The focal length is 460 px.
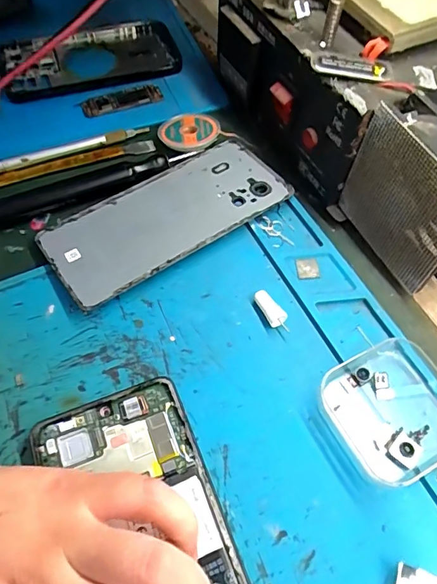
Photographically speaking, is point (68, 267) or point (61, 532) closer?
point (61, 532)

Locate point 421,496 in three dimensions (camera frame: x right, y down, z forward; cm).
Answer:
(9.8, 9.8, 21.9)

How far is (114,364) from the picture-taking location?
0.252 metres

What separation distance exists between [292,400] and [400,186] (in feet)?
0.426

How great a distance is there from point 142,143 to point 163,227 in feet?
0.275

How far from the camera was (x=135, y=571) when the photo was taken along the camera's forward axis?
0.501 ft

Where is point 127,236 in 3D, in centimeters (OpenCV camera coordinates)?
(-5.7, -3.5, 28.7)

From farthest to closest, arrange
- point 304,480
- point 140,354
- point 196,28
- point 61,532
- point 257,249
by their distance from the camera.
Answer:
point 196,28
point 257,249
point 140,354
point 304,480
point 61,532

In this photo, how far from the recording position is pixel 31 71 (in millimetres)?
358

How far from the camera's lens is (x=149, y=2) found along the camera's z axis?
1.298 feet

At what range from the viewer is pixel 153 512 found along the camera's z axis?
0.178 metres

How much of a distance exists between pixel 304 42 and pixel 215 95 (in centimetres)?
11.0

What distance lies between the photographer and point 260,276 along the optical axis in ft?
0.923

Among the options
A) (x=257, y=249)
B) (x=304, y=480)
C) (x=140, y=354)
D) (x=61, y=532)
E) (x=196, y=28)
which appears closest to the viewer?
(x=61, y=532)

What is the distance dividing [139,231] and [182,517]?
0.172 m

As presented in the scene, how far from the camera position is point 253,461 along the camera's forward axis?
0.754 feet

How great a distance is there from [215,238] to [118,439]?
0.133 m

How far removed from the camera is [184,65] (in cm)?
37.0

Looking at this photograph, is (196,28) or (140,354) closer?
(140,354)

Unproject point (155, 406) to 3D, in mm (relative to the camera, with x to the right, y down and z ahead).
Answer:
(-32, 59, 234)

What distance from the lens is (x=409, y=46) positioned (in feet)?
0.829

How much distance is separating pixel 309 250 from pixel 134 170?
13.0 cm

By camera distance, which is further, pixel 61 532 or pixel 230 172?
pixel 230 172
